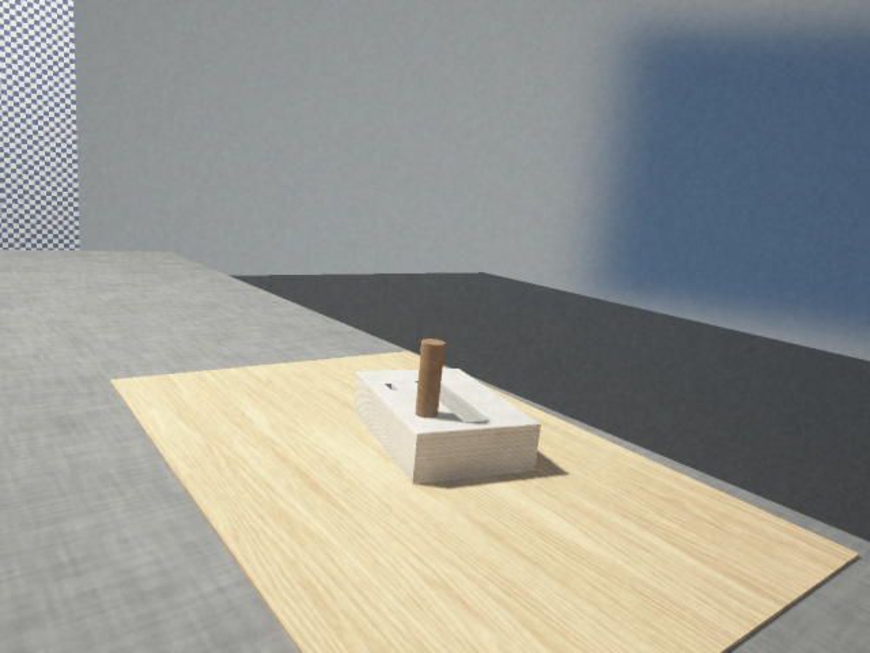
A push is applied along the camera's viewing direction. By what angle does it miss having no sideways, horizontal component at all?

78°

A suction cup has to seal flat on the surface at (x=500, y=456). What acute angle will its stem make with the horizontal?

0°

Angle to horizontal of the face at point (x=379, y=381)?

0°

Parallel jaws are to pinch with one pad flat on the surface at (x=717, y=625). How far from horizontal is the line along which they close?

90°

